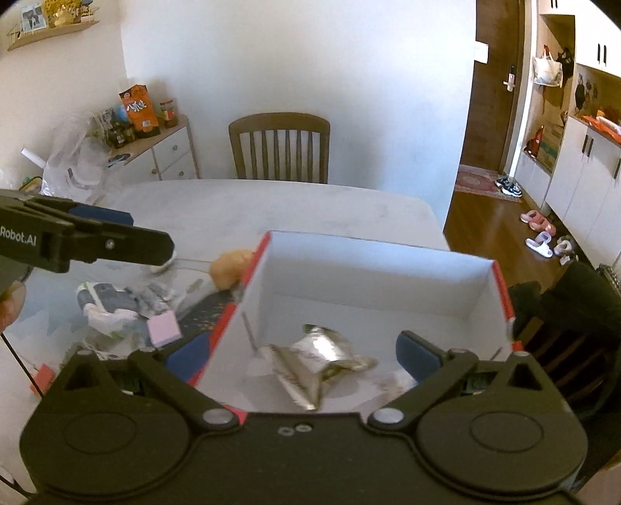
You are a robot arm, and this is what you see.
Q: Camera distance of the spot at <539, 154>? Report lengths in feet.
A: 5.7 feet
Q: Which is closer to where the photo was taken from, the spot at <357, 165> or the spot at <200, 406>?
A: the spot at <200, 406>
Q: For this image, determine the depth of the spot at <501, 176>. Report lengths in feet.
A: 7.5 feet
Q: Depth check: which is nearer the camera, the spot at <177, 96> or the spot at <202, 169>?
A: the spot at <177, 96>
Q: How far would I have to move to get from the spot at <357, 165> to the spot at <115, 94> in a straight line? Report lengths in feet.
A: 4.1 feet
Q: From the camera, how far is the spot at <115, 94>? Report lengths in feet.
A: 3.3 feet
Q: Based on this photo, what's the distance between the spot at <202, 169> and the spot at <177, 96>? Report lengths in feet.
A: 1.4 feet
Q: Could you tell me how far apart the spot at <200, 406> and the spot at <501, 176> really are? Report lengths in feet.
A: 10.3 feet
